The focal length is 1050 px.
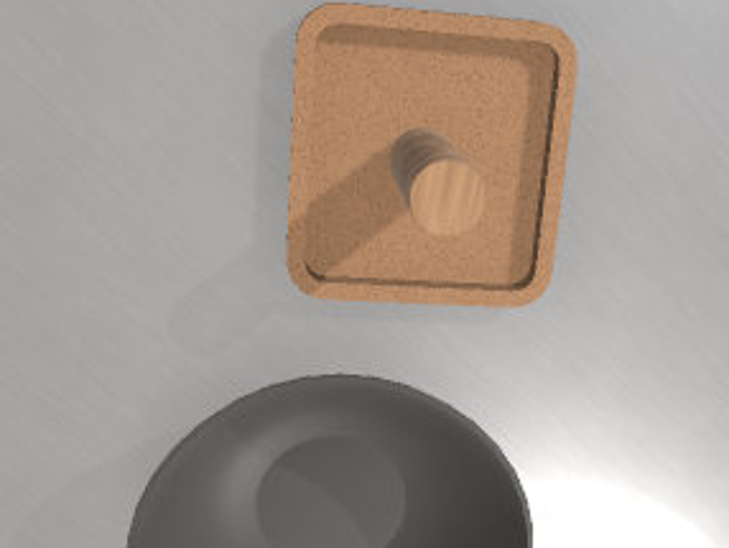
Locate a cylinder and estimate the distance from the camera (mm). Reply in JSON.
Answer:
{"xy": [437, 182], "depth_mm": 392}

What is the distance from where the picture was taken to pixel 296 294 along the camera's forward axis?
490 mm

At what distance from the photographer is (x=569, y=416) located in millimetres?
516

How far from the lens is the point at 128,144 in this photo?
18.37 inches

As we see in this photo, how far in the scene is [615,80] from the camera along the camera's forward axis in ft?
1.546

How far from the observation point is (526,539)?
18.37 inches

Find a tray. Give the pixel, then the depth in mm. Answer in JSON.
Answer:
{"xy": [447, 93], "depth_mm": 465}
